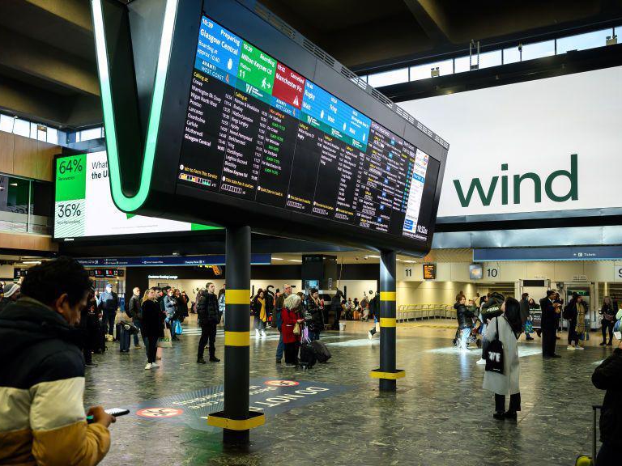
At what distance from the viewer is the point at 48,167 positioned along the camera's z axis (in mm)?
22539

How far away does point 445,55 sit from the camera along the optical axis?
20.6 m

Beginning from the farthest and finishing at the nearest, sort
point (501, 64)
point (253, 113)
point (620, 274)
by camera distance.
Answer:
point (620, 274), point (501, 64), point (253, 113)

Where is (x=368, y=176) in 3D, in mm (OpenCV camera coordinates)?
(807, -786, 7894)

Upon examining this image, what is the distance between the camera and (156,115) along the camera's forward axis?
14.9 feet

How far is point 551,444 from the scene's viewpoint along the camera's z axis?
19.8ft

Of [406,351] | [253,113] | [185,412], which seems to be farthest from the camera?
[406,351]

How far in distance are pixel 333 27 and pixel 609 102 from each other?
10172 mm

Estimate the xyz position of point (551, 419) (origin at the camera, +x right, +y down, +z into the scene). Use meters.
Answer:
(3.06, 2.38, 7.25)

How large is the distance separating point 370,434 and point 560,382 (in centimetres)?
550

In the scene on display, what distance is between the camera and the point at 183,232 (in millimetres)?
20532

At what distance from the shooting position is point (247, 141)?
5.50m

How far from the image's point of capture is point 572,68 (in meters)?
16.5

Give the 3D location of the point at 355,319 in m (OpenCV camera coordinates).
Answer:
(2.52, 4.85, 31.80)

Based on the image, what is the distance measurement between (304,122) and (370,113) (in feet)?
5.50

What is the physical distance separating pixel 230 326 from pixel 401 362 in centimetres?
793

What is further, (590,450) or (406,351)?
(406,351)

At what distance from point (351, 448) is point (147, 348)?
6.93m

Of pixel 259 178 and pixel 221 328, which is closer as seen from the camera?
pixel 259 178

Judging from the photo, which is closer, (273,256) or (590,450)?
(590,450)

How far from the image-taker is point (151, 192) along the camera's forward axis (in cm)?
453

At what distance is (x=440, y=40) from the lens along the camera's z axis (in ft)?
63.3

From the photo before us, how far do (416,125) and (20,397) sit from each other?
817cm
